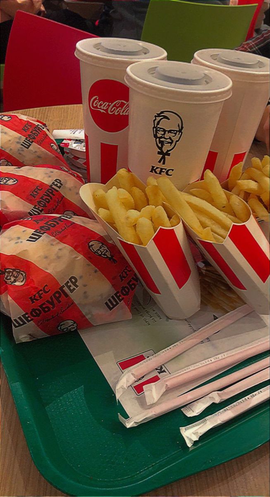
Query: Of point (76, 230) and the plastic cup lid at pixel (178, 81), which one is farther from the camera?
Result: point (76, 230)
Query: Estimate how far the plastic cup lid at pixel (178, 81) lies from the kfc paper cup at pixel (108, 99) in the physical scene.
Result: roughly 0.087 m
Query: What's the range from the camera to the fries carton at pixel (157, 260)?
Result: roughly 0.435 m
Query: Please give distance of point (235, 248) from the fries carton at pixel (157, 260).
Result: roughly 0.065 m
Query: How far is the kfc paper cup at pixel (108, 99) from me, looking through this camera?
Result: roughly 0.484 m
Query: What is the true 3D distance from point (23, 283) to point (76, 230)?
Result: roughly 0.073 m
